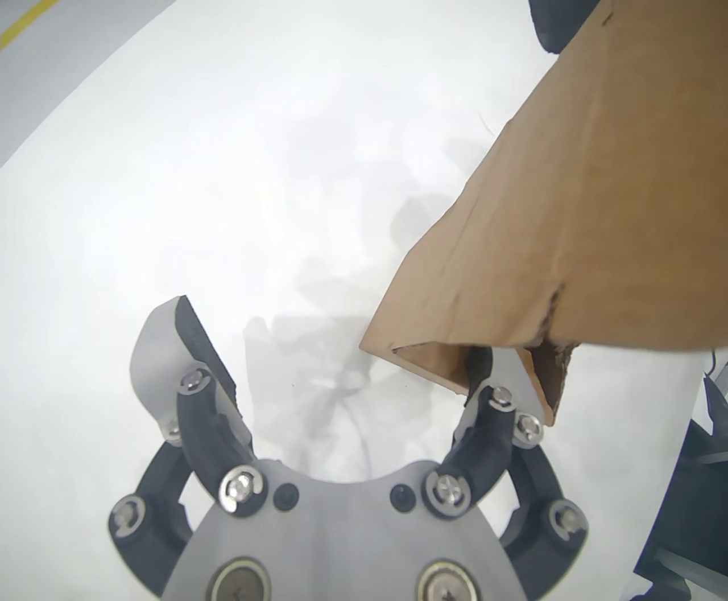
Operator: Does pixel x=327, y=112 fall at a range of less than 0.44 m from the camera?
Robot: Yes.
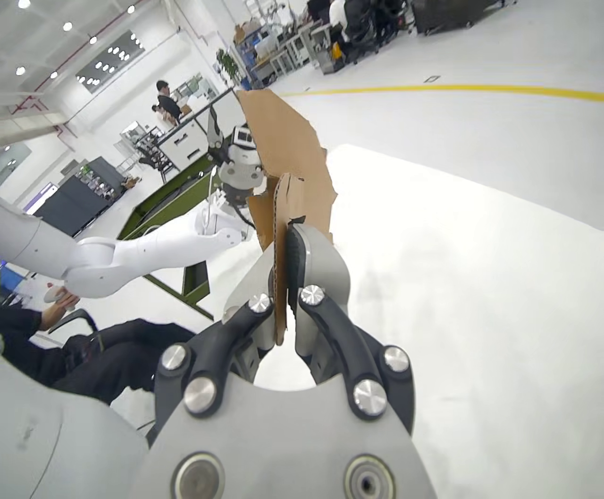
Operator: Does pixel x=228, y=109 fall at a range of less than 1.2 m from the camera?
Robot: No.
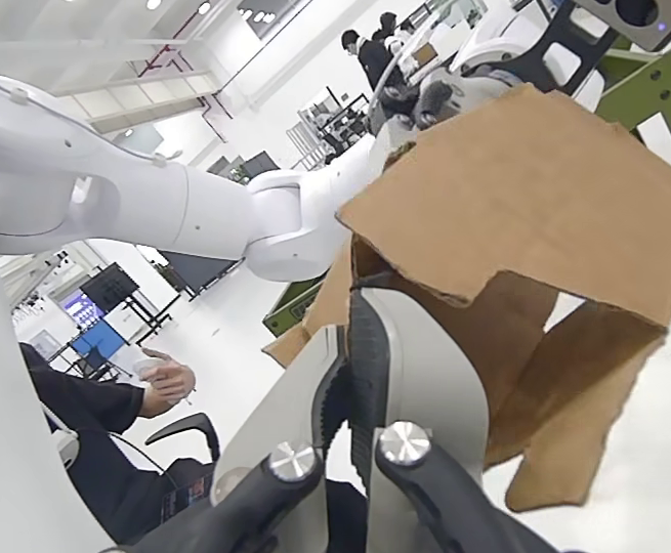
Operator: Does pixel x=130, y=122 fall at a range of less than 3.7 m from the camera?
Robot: No.
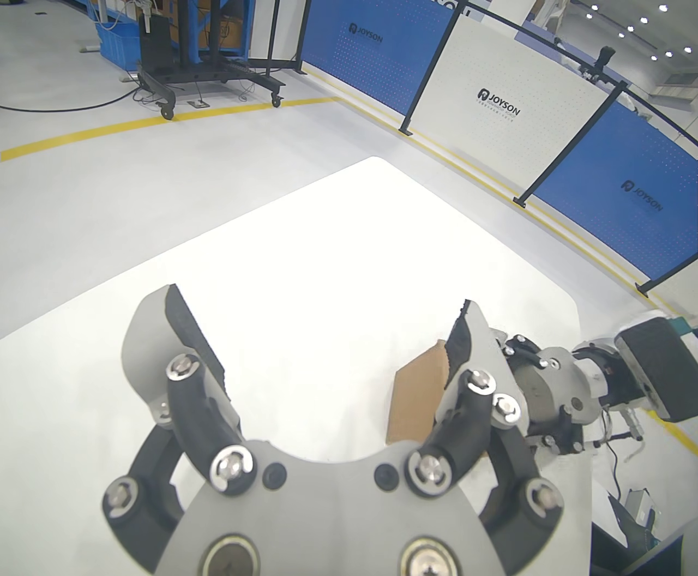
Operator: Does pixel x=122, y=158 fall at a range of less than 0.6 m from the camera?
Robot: No.
